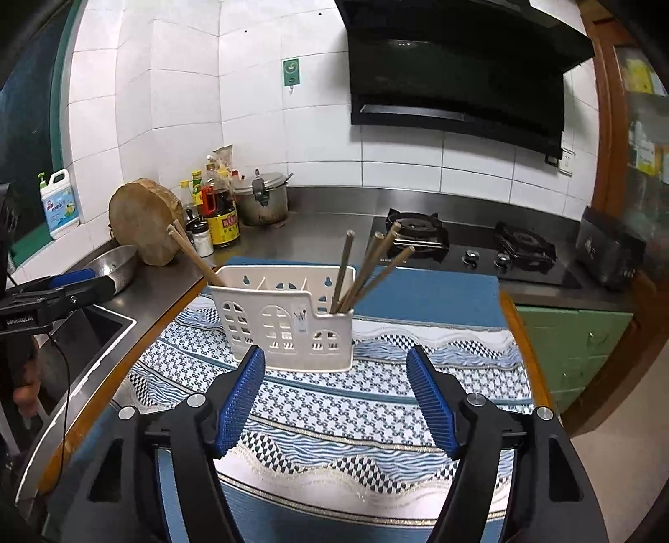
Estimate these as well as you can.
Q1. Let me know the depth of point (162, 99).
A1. Maybe 58.9 centimetres.

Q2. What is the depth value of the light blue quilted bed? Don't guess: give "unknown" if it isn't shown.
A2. unknown

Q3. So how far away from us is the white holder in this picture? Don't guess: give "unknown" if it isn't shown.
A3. Somewhere near 32.5 centimetres.

